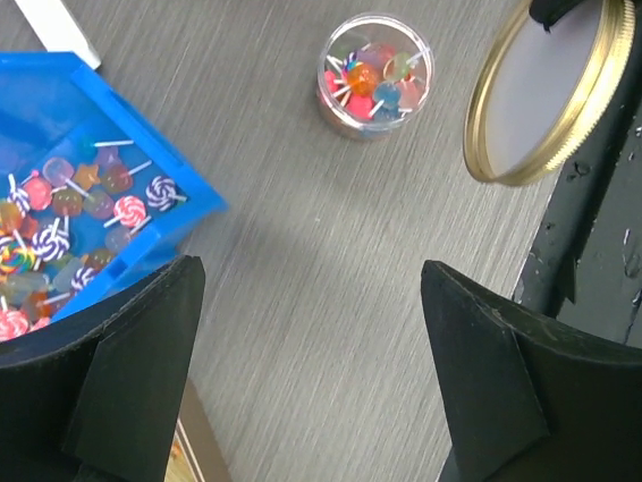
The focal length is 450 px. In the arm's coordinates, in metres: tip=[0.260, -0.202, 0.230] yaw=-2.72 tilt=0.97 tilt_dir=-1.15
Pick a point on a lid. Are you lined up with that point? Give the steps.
Lid: pixel (545, 87)
Going straight down, the gripper lands at: (310, 258)
Offset right in the image ≈ 0.080 m
Offset up in the image ≈ 0.061 m
Image right, in the arm's axes = (cos(yaw), sin(yaw)) = (cos(-2.72), sin(-2.72)) = (-0.912, -0.409)
Image up, in the arm's axes = (-sin(yaw), cos(yaw)) = (0.409, -0.912)
Move = offset right * image right + offset up * image up = 0.080 * (-0.912, -0.409) + 0.061 * (0.409, -0.912) = (-0.048, -0.088) m
Target = tip + move = (0.260, -0.202) + (-0.048, -0.088) = (0.212, -0.290) m
Distance to move = sqrt((-0.048)^2 + (-0.088)^2) = 0.100 m
Lined up (within 0.02 m)? 0.100 >= 0.02, so no
